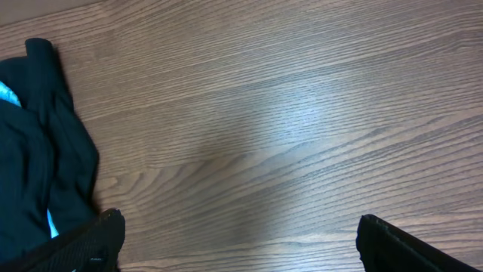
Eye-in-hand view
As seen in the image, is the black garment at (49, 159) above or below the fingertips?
In the image, the black garment at (49, 159) is above the fingertips.
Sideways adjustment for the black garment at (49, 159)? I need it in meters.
Looks like 0.249 m to the left.
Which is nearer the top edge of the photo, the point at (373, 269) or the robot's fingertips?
The robot's fingertips are nearer the top of the photo than the point at (373, 269).
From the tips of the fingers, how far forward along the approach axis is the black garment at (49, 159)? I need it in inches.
The black garment at (49, 159): 7.8 in.
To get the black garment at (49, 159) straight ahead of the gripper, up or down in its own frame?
Move the gripper down.
